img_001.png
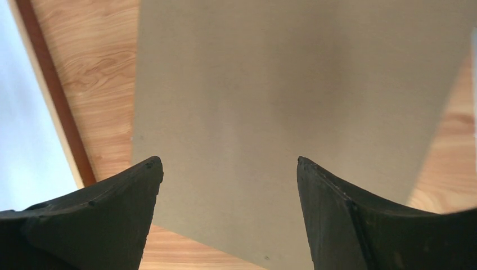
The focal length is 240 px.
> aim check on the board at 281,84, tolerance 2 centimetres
no
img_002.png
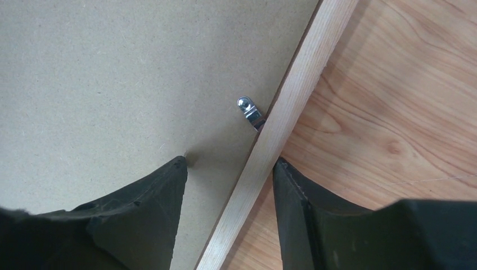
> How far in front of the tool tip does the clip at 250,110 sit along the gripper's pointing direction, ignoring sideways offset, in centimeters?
1.8
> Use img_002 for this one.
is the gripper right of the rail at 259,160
no
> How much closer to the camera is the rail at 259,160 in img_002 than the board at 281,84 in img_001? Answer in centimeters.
10.4
